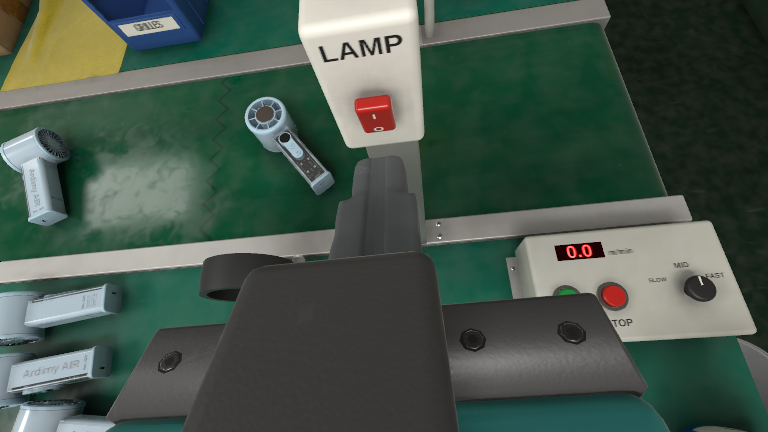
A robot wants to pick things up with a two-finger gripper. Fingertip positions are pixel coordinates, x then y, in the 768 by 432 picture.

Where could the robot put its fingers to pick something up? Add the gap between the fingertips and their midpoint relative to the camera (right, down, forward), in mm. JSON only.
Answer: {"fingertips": [[278, 160], [305, 135]], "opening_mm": 55, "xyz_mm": [-137, -102, 530]}

